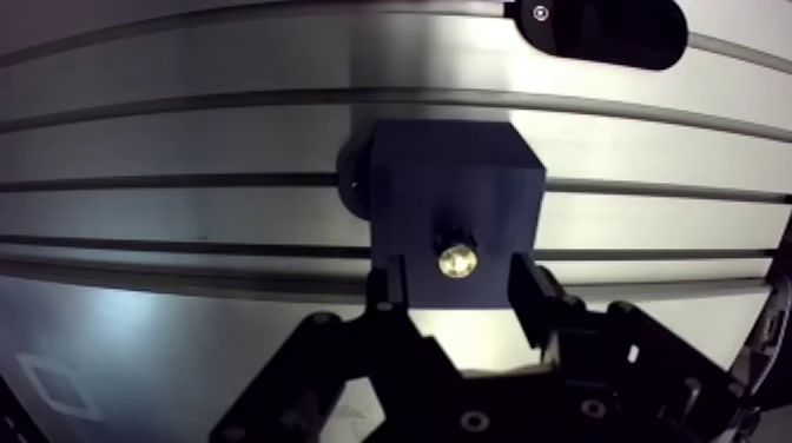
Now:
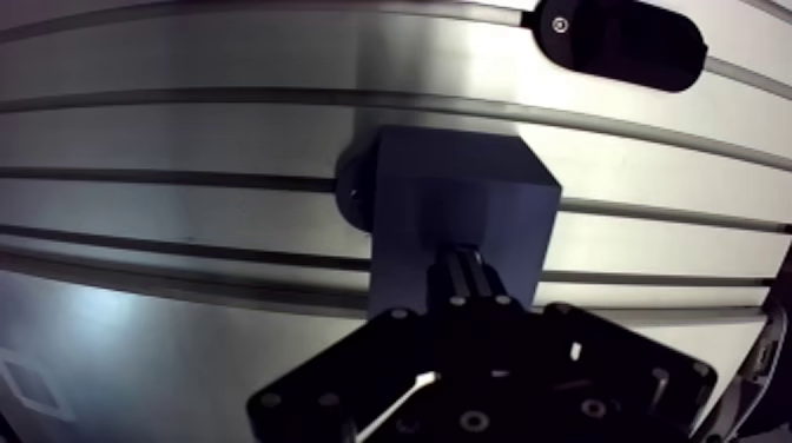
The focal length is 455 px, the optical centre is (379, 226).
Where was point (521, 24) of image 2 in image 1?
[504, 14]
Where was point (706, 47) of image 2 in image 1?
[686, 27]
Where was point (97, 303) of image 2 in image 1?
[118, 304]
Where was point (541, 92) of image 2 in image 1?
[528, 78]
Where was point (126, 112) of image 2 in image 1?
[135, 122]
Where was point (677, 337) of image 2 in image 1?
[679, 310]
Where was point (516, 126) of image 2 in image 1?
[507, 112]
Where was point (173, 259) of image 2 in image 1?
[188, 258]
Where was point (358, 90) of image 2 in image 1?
[354, 88]
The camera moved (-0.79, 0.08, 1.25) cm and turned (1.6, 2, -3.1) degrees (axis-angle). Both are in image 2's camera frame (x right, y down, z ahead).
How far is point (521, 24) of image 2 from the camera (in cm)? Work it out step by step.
Match in image 1: (504, 14)
Lens distortion: too large to triangulate
Estimated depth ≈ 20.9 cm
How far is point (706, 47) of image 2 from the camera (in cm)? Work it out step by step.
Match in image 1: (686, 27)
Lens distortion: too large to triangulate
Estimated depth ≈ 18.3 cm
